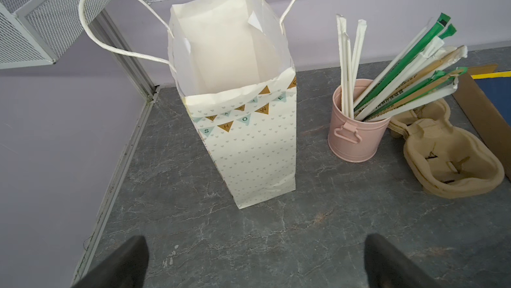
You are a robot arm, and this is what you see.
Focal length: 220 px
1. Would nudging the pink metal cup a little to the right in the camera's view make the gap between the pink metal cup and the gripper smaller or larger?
larger
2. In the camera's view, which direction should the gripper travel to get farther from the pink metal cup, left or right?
left
